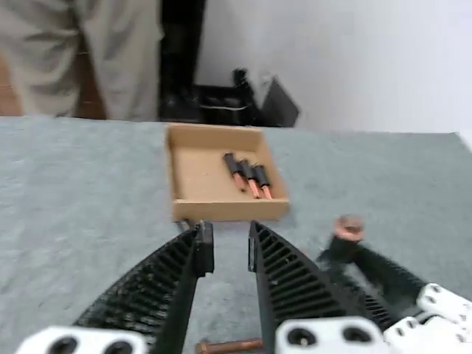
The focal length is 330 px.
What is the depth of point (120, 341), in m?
0.073
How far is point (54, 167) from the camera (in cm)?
47.6
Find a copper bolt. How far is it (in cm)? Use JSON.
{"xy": [254, 342], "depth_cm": 33.3}
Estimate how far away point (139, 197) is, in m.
0.454
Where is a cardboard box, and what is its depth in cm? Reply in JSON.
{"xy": [205, 193], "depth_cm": 47.5}
